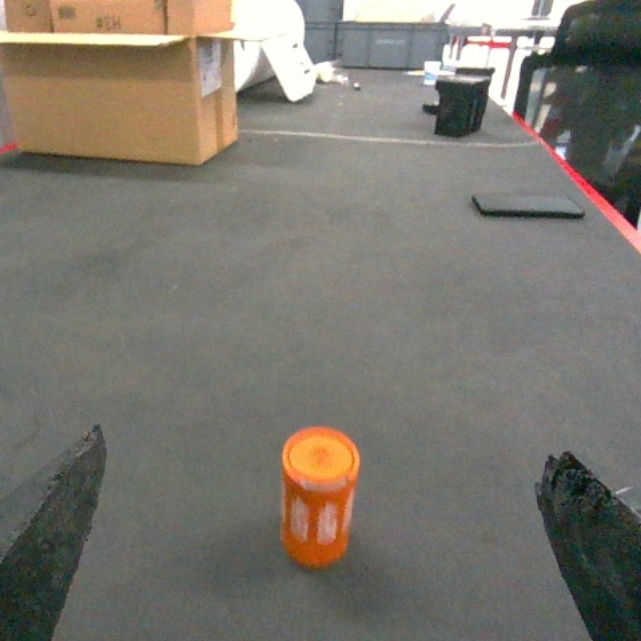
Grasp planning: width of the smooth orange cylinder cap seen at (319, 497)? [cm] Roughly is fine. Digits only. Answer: 4
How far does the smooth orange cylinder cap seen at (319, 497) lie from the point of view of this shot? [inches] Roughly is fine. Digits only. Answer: 12
